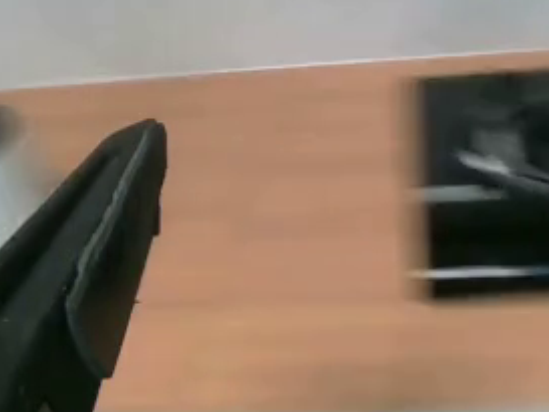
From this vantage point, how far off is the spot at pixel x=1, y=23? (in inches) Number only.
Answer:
37.8
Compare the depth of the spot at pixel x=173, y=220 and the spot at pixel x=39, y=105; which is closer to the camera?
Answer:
spot at pixel x=173, y=220
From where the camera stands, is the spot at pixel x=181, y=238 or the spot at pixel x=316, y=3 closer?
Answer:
spot at pixel x=181, y=238
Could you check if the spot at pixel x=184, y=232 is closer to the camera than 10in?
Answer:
No
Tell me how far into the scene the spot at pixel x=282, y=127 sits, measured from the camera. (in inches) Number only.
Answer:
28.9
